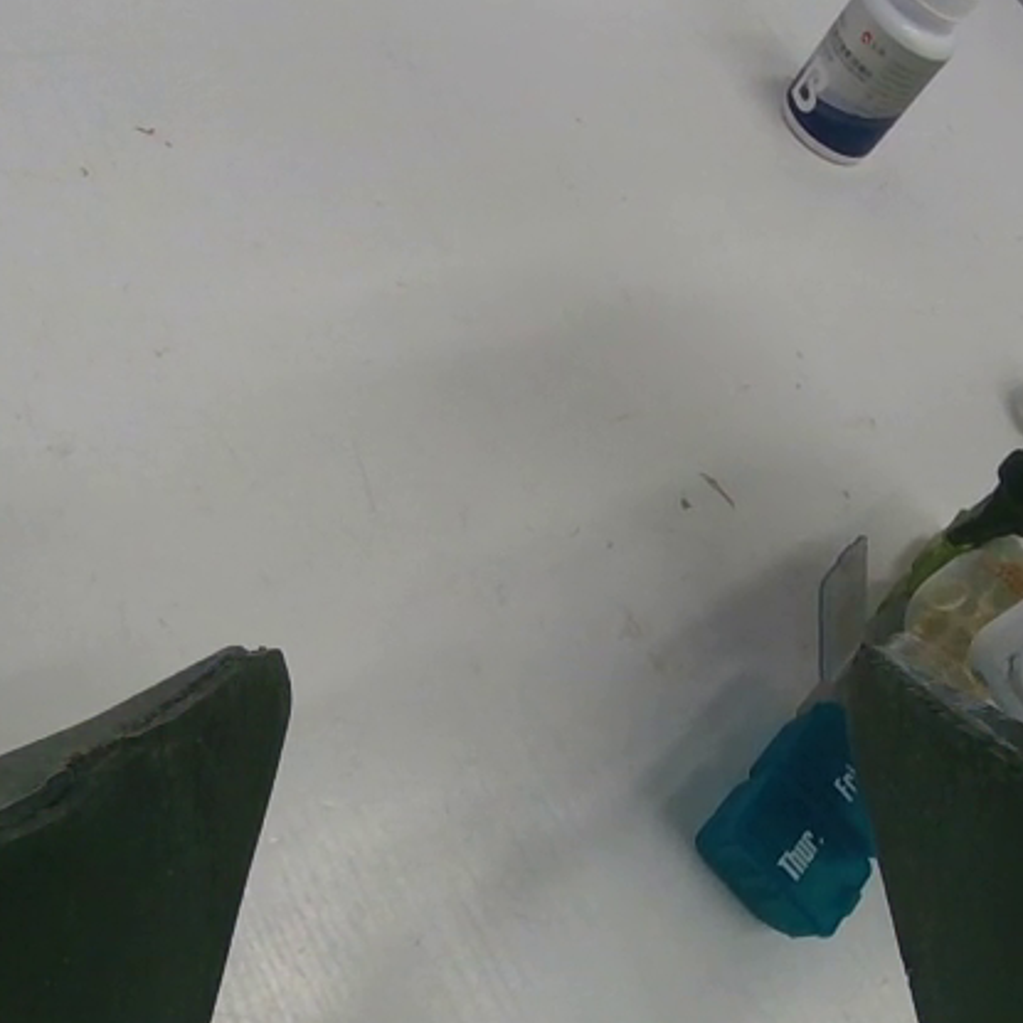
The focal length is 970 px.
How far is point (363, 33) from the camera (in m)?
0.368
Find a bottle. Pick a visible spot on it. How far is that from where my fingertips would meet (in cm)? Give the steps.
Where the fingertips would meet: pixel (561, 669), depth ≈ 14.9 cm
Bottle: pixel (886, 48), depth ≈ 41.2 cm
Forward = object depth - fingertip depth = 41.2 - 14.9 = 26.3 cm
Right of the fingertips ≈ 14.0 cm
Down from the fingertips ≈ -23.5 cm
Total distance = √(forward² + right² + down²) = √(26.3² + 14.0² + (-23.5)²) = 37.9 cm
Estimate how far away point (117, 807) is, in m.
0.097
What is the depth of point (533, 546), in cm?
29.0
